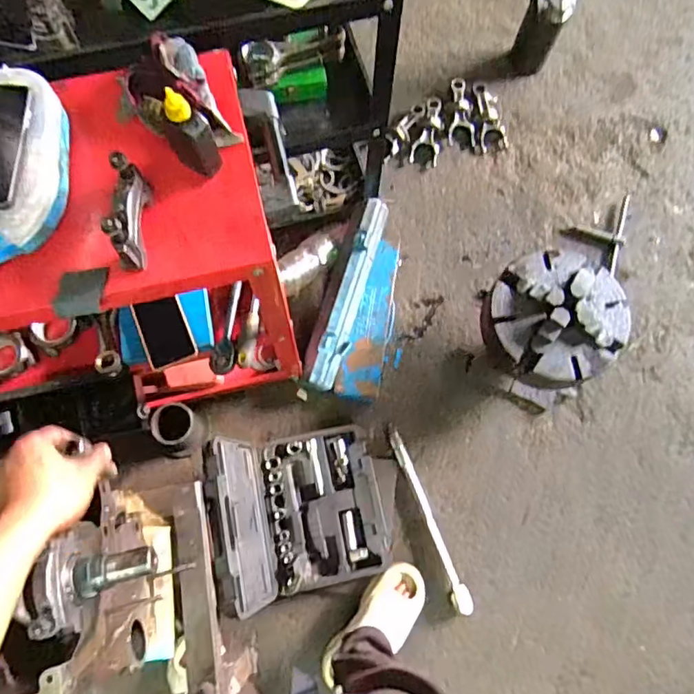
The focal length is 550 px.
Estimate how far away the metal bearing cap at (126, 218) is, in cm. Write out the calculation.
Endpoints: (131, 162), (121, 266)
Actual size ≈ 12.5 cm
Apparent size = √((131 − 121)² + (266 − 162)²) = 104 px
Depth = focal length × actual size / apparent size = 550 × 12.5 / 104 = 66.1 cm
